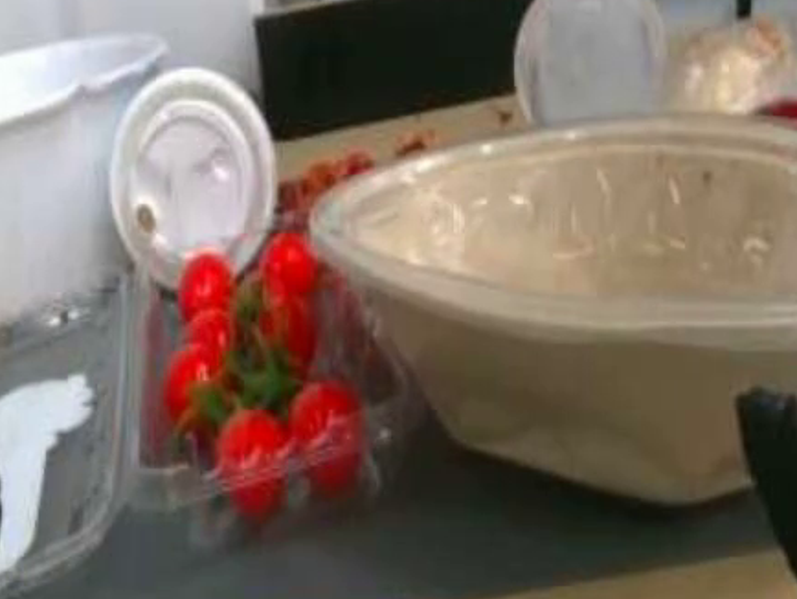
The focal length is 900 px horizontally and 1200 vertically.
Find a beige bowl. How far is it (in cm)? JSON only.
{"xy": [652, 326], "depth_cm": 21.5}
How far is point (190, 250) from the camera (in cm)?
46.0
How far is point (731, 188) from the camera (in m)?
0.311
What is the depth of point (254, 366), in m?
0.354
